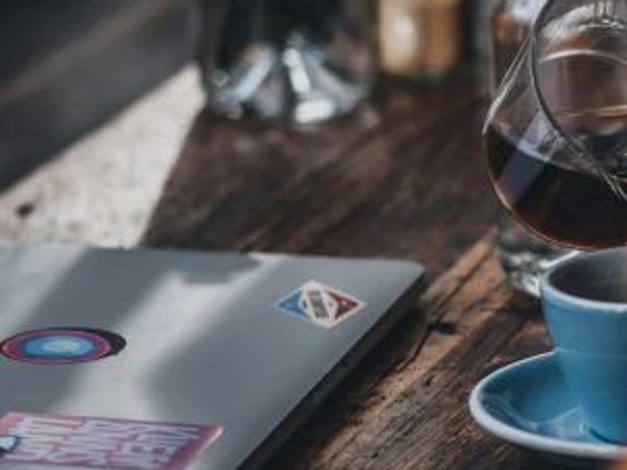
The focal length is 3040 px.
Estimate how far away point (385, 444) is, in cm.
124.8
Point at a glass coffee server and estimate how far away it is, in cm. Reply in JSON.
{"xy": [617, 102], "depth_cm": 138.9}
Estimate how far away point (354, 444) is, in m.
1.249
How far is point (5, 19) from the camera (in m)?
2.112
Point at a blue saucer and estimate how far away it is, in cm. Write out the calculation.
Location: (539, 413)
Edges: (481, 382), (621, 458)
Span in pixels = √((621 − 481)² + (458 − 382)²) = 159 px
Physical span ≈ 6.5 cm
Depth = focal length × physical span / span in pixels = 3040 × 6.5 / 159 = 124.3 cm
